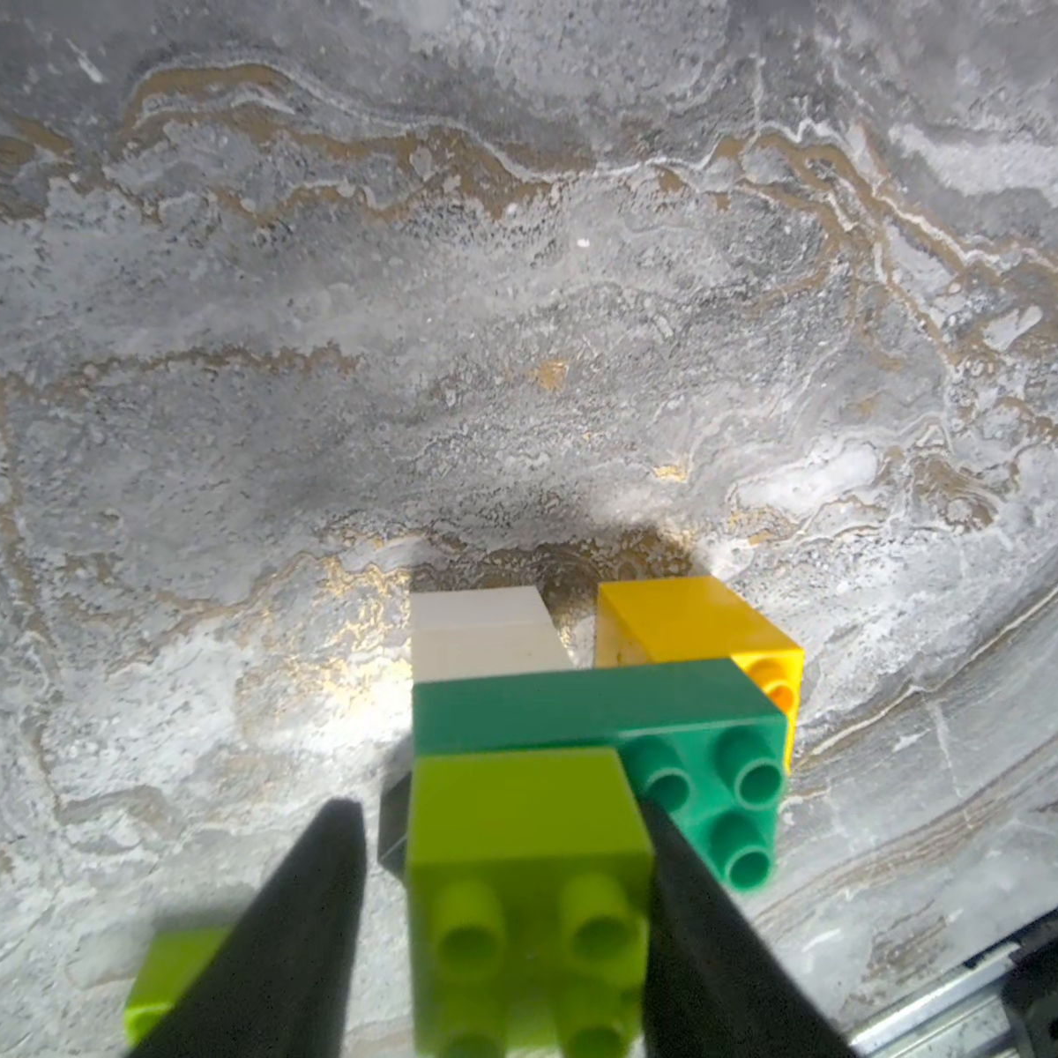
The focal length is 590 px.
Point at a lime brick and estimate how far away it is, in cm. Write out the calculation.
Location: (532, 846)
Endpoints: (408, 902), (647, 902)
Span in pixels = 647 - 408 = 239 px
Real span ≈ 2.8 cm
Distance from the camera = focal length * real span / span in pixels = 590 * 2.8 / 239 = 6.9 cm
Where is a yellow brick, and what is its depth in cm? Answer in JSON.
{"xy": [678, 619], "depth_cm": 13.1}
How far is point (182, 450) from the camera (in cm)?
12.9
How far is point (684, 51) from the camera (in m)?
0.122
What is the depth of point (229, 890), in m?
0.159
